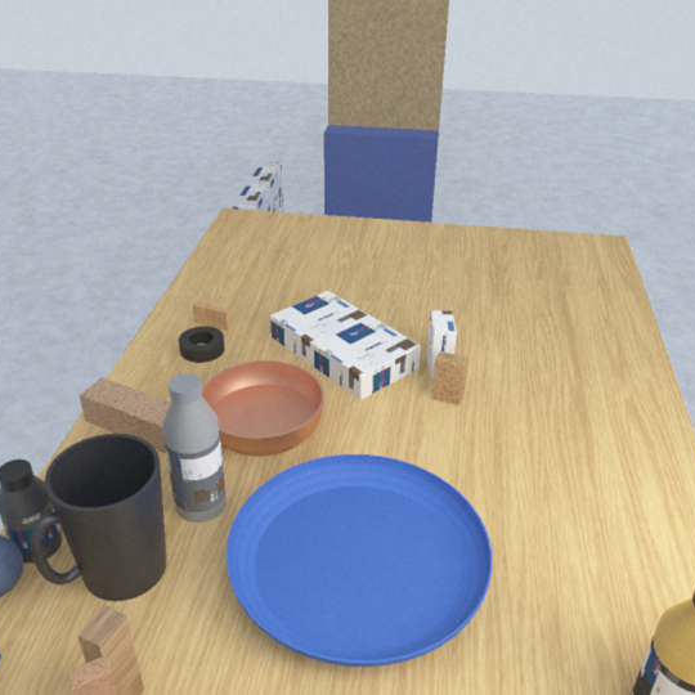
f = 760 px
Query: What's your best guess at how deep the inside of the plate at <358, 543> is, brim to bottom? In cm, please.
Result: 2
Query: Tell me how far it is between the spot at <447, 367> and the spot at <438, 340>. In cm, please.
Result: 5
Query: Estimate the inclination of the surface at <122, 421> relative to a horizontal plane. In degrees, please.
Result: 90
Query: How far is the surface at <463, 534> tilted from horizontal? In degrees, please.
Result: 30
